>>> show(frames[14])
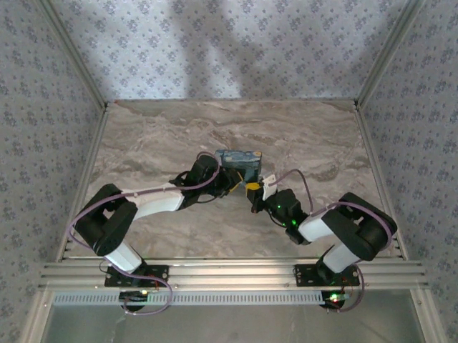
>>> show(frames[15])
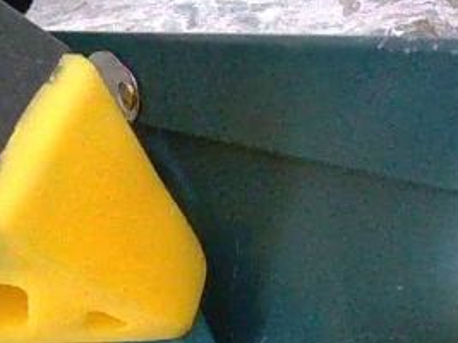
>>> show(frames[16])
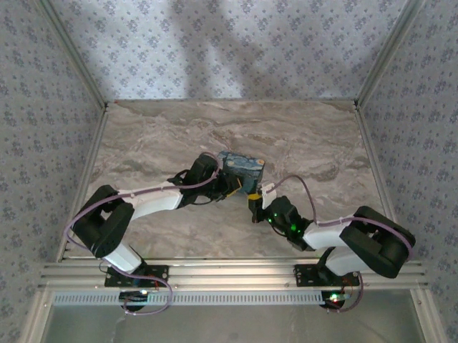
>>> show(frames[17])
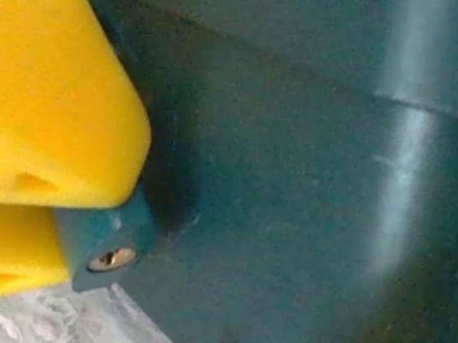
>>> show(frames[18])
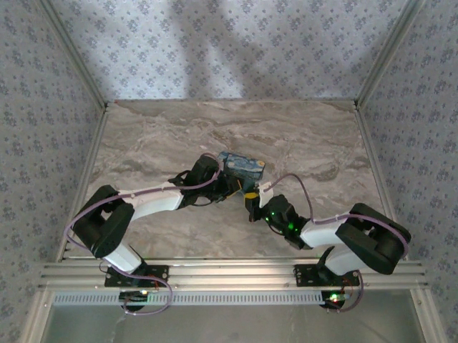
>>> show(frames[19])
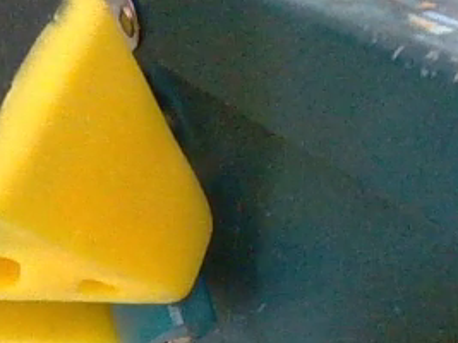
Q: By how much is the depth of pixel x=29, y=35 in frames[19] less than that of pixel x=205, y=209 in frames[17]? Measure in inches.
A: 1.1 in
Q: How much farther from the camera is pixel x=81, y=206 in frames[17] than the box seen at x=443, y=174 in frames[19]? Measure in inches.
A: 1.6 in
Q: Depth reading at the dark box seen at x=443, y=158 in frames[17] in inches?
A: roughly 2.5 in
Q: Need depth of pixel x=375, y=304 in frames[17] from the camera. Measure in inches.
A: roughly 3.0 in
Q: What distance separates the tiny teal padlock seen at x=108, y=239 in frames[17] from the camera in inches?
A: roughly 3.8 in
